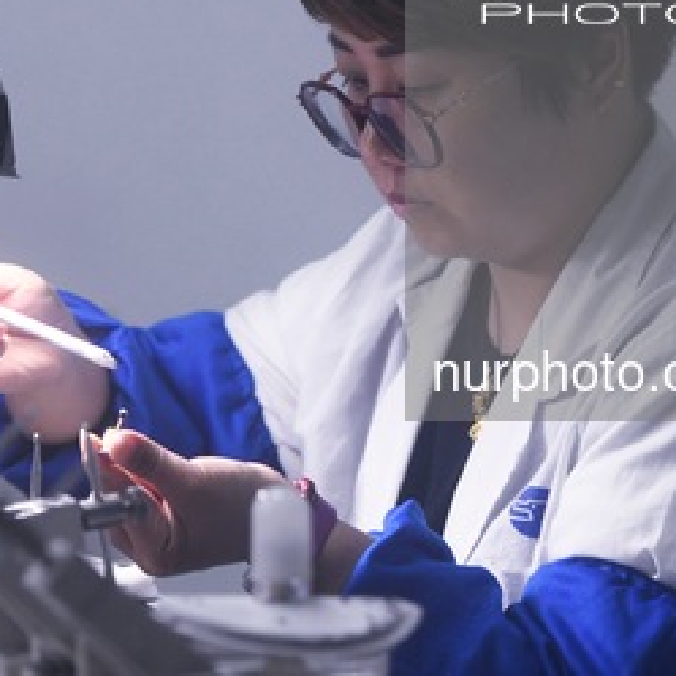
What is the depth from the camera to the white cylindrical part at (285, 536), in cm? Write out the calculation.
Opposite edges: (283, 485), (280, 602)
Real size parallel to the image plane ≈ 5.0 cm
Size in pixels = √((283 - 280)² + (602 - 485)²) = 117 px
Focal length ≈ 5740 px
Distance = focal length · real size / size in pixels = 5740 · 5.0 / 117 = 245.3 cm
